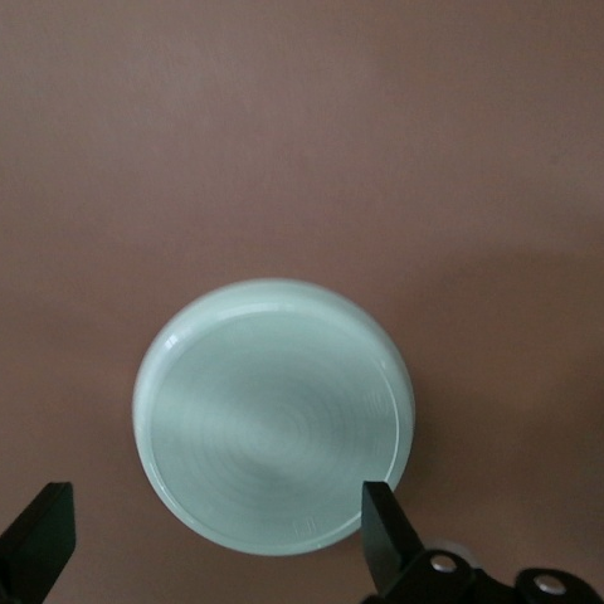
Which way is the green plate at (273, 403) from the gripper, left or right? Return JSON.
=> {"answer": "right"}
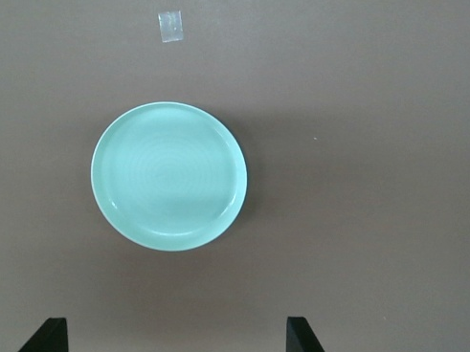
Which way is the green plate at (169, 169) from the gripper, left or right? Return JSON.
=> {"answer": "left"}
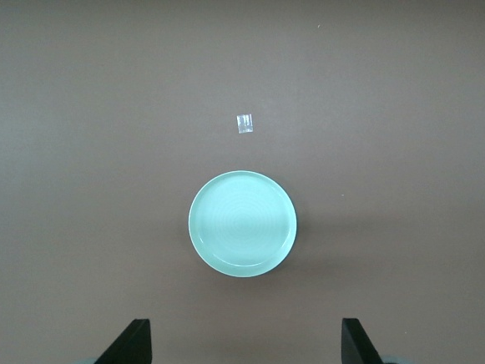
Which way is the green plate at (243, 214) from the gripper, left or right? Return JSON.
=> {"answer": "left"}
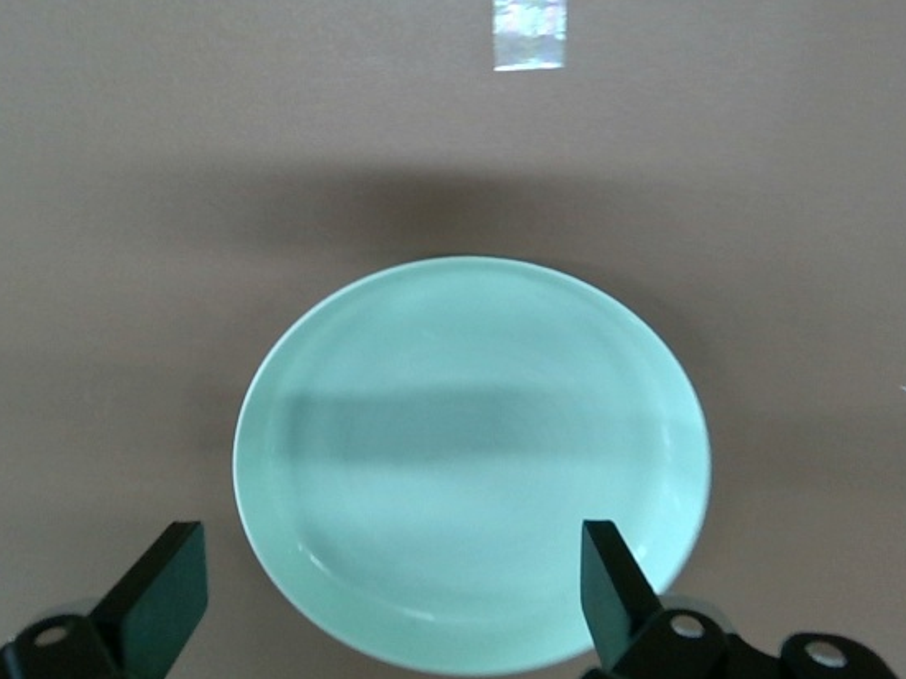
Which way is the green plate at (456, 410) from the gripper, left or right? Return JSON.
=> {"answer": "right"}
